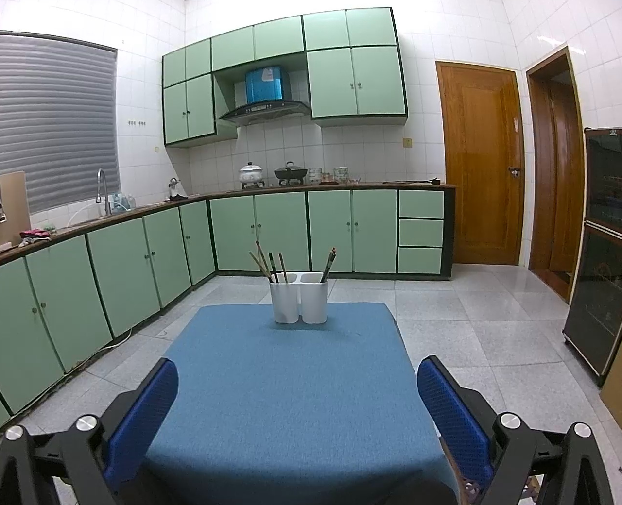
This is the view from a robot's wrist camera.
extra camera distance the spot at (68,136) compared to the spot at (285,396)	1.04m
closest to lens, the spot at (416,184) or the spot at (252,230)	The spot at (416,184)
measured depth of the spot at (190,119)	2.53m
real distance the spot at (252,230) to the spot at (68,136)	1.79m
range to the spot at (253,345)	0.68m
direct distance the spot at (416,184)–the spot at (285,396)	2.04m
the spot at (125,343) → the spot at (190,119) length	2.11m
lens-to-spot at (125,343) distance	1.57m
